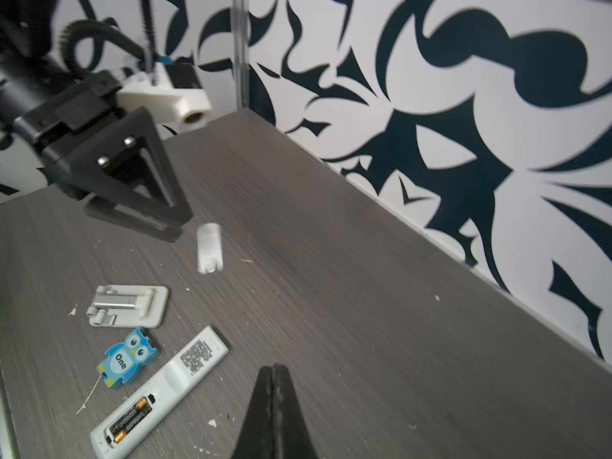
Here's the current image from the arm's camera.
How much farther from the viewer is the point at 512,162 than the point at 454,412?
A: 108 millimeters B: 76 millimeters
B
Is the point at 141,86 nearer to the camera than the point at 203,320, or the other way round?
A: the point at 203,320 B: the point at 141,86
B
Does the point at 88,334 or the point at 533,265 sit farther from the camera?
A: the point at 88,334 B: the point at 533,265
B
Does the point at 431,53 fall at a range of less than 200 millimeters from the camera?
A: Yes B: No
B
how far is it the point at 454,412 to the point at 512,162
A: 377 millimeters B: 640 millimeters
A
